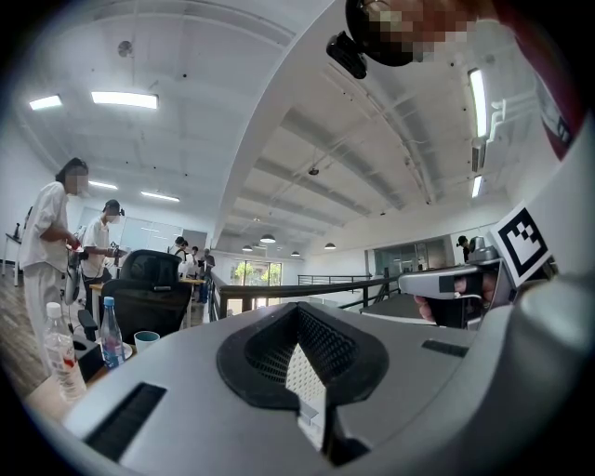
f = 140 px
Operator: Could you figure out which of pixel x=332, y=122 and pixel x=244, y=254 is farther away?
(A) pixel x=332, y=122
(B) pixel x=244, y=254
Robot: (B)
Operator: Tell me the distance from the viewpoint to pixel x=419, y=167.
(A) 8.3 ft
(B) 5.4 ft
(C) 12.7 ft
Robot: (A)
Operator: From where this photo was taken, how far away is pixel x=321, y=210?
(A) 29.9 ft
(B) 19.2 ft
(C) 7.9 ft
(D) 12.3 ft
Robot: (B)
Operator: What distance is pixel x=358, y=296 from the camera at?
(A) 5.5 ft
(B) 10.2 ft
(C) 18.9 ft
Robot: (C)
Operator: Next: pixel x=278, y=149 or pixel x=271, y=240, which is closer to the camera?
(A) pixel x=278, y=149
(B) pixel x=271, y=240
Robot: (A)
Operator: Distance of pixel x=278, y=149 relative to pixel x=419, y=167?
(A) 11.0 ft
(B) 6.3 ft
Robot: (A)
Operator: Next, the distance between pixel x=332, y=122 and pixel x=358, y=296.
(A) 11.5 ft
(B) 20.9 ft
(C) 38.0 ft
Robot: (B)
